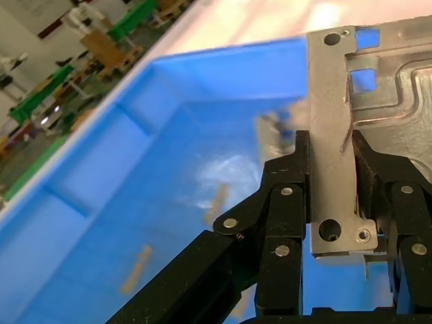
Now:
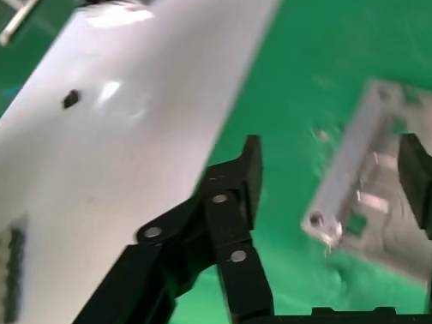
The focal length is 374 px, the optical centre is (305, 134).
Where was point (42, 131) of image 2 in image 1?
out of view
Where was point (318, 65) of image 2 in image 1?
out of view
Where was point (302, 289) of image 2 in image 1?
out of view
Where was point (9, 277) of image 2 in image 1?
out of view
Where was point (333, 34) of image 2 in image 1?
out of view
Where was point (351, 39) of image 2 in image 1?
out of view
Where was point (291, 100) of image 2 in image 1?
out of view
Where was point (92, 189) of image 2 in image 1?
out of view
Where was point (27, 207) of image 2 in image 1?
out of view
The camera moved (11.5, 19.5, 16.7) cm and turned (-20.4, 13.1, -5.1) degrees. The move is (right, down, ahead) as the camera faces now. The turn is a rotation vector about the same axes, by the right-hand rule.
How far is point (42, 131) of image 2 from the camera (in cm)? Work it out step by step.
Same point in image 1: out of view, so can't triangulate
Depth ~ 52.3 cm
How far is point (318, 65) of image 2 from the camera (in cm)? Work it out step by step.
Same point in image 1: out of view, so can't triangulate
Depth ~ 29.8 cm
